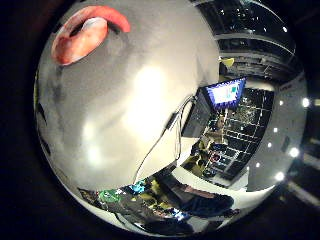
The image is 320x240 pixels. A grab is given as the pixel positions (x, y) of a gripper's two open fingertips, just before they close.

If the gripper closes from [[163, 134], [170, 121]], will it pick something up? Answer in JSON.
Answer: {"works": false, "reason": "finger_hits_object"}

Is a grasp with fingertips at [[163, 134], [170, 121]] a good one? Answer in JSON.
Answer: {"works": false, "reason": "finger_hits_object"}

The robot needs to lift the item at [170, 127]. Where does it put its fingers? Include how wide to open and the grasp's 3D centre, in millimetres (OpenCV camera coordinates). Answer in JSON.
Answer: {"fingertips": [[168, 112], [175, 125]], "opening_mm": 69, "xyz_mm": [8, 64, 246]}

